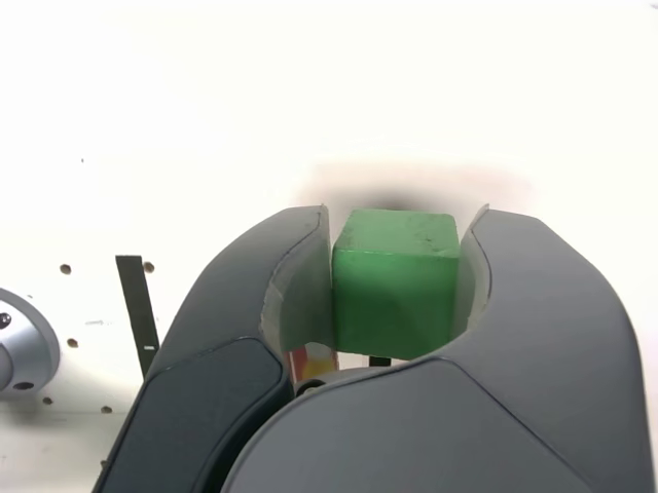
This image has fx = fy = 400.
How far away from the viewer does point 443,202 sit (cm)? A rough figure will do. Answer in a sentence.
From where the picture was taken, point 443,202 is about 28 cm away.

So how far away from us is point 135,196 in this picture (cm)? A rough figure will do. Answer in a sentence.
Point 135,196 has a depth from the camera of 28 cm.

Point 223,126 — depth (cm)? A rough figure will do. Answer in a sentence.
The camera's distance to point 223,126 comes out to 26 cm.

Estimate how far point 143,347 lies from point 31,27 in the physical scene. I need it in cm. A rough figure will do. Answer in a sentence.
The real-world distance between point 31,27 and point 143,347 is approximately 23 cm.

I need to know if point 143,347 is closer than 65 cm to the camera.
Yep

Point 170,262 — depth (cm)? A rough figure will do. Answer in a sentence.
Along the camera's viewing axis, point 170,262 is 30 cm out.

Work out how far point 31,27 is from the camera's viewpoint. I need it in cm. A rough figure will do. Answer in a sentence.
Along the camera's viewing axis, point 31,27 is 24 cm out.

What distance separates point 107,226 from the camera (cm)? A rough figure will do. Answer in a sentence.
The estimated depth of point 107,226 from the camera is 29 cm.

